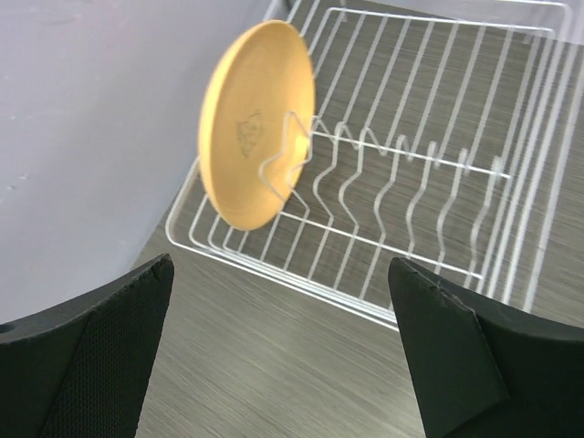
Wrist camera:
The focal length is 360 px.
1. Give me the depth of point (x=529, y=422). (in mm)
About 70 mm
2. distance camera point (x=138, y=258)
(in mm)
About 471 mm
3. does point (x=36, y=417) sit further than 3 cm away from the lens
Yes
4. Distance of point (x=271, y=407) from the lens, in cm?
About 37.7 cm
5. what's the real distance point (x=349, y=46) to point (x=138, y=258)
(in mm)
About 402 mm
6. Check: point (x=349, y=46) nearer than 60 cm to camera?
Yes
